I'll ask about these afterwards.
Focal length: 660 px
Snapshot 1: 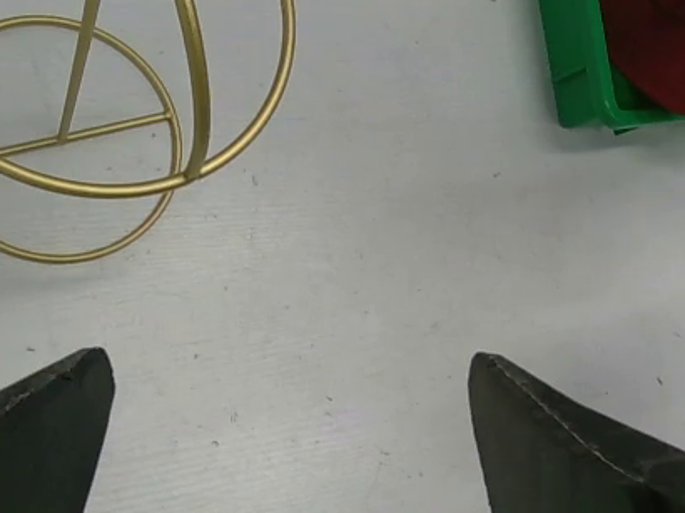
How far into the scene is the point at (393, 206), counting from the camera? 18.6 inches
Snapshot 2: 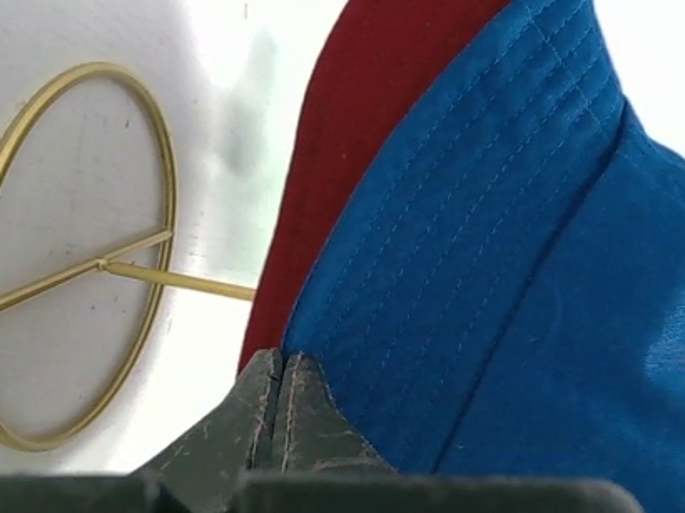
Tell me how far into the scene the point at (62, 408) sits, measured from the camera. 9.7 inches
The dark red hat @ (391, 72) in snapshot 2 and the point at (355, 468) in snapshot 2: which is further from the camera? The dark red hat @ (391, 72) in snapshot 2
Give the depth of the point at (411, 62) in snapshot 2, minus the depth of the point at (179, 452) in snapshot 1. -8.8 inches
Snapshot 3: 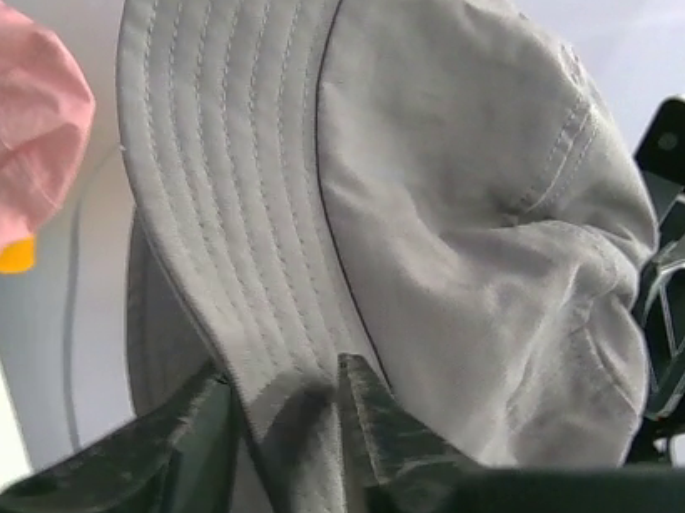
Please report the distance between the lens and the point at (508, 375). 7.1 inches
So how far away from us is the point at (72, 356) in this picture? 28.9 inches
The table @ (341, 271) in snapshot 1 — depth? 17.7 inches
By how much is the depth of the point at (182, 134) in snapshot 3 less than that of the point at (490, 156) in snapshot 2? 1.2 inches
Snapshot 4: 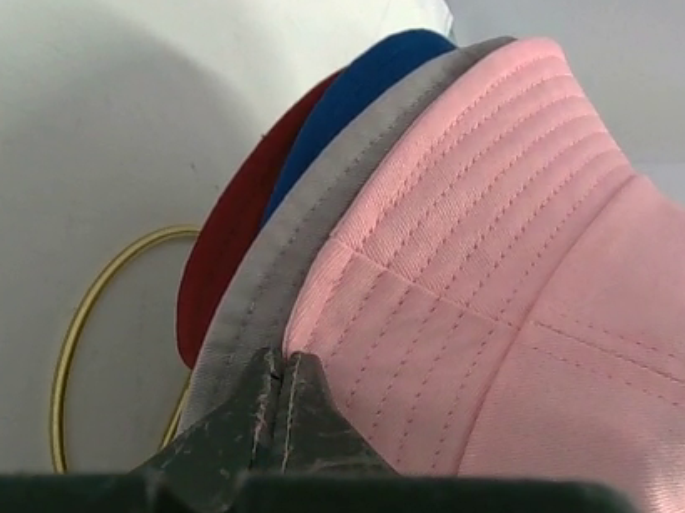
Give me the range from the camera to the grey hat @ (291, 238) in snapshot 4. 5.7 inches
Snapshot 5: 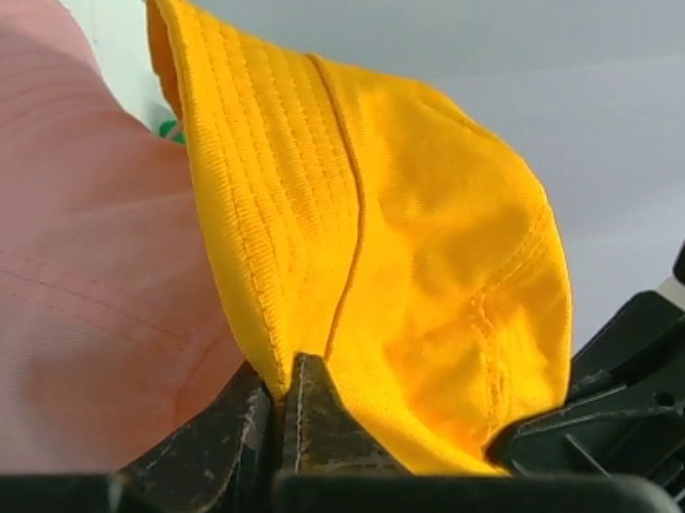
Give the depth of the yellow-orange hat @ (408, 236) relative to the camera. 7.7 inches
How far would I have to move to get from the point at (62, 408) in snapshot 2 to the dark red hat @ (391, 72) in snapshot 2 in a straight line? 7.0 inches
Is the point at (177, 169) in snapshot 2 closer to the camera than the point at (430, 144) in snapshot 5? No
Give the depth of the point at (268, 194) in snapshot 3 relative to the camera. 5.9 inches
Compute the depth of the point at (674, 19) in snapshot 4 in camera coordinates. 24.2 inches
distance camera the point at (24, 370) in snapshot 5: 6.7 inches
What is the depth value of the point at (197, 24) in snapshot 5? 6.5 inches
